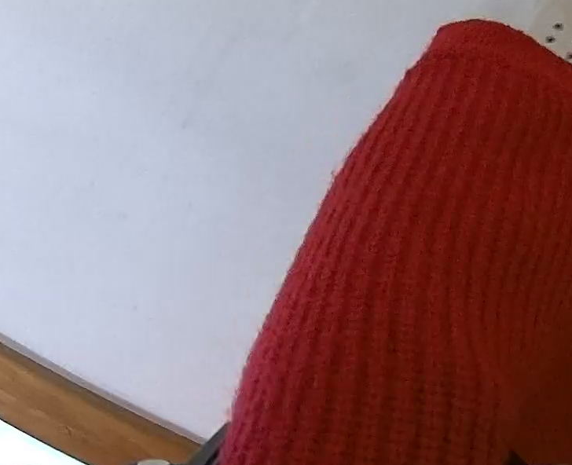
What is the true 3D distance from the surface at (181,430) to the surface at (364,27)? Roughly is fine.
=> Roughly 469 mm
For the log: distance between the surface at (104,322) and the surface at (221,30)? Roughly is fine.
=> Roughly 318 mm
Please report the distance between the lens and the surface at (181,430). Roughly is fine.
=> Roughly 636 mm
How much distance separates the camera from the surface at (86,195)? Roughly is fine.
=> Roughly 567 mm
